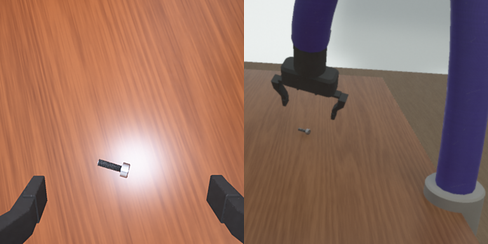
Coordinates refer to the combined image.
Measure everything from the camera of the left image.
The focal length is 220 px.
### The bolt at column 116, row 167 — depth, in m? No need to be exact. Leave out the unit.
0.17

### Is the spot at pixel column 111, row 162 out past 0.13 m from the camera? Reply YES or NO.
YES.

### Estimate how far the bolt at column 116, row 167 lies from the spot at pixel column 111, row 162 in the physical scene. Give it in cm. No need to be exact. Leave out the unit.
1

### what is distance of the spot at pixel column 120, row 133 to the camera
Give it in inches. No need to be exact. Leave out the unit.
7

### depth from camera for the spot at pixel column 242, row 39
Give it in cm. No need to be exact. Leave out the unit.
19

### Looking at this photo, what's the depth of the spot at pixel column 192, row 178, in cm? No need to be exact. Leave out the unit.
18

